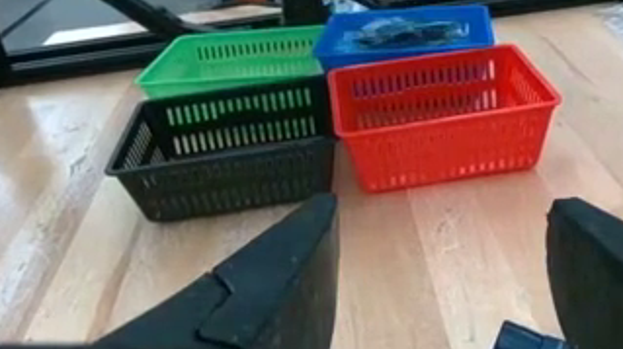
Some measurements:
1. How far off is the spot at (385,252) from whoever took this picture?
Around 0.389 m.
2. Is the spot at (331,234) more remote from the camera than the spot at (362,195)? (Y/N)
N.
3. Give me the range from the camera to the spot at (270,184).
Around 0.432 m.
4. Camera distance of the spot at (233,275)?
Around 0.076 m.
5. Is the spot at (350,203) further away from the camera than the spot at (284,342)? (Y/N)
Y.
